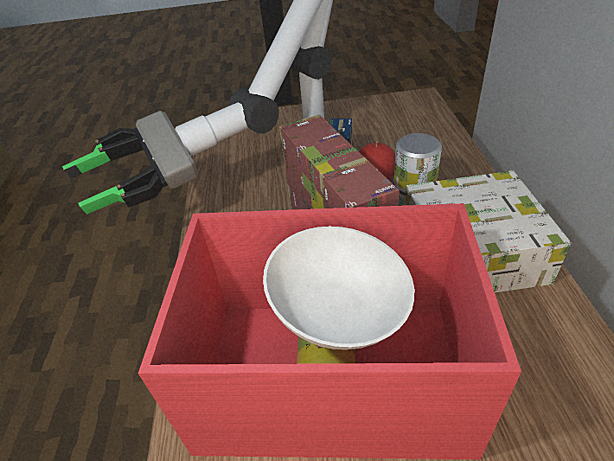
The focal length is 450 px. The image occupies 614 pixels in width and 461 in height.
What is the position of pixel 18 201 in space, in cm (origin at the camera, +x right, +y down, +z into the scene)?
(-144.2, -14.7, 223.8)

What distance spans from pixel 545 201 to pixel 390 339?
0.514 meters

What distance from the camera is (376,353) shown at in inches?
21.58

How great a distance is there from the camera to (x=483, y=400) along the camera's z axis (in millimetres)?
371

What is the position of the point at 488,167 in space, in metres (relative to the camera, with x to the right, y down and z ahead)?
(0.326, -0.114, 0.811)

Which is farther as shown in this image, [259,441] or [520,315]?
[520,315]

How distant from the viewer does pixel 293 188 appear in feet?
2.294

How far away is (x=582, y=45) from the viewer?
71.4cm

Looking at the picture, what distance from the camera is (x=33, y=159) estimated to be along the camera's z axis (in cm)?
252.6

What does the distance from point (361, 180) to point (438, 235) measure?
11.1cm

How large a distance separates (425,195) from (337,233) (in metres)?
0.223

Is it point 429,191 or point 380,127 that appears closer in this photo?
point 429,191

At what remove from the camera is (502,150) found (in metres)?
1.023

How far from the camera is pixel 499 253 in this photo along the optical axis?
55.2 centimetres

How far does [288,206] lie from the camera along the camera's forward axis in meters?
0.776

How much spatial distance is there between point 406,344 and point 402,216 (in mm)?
169

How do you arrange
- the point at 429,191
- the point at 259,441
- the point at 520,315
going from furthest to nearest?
the point at 429,191, the point at 520,315, the point at 259,441

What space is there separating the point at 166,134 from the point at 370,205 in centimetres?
30.7

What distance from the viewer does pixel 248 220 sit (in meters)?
0.505

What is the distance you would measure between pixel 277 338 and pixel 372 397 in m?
0.221

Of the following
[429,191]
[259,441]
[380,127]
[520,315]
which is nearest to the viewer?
[259,441]

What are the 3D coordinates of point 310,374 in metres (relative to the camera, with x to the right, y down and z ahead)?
(0.003, 0.114, 0.354)

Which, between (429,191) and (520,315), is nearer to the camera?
(520,315)
